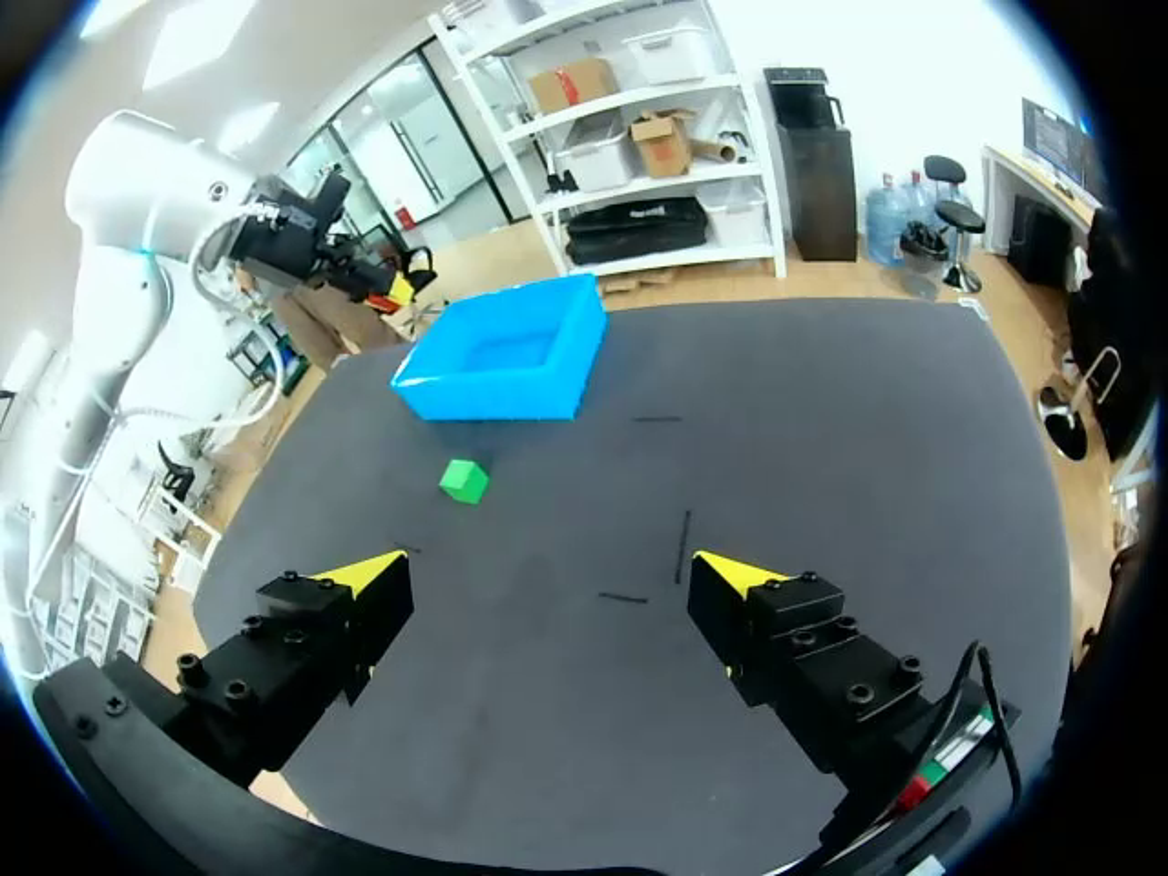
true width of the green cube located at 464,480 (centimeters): 4.2
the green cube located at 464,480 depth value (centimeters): 34.8
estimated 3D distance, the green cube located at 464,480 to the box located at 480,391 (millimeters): 94
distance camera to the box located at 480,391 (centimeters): 38.5
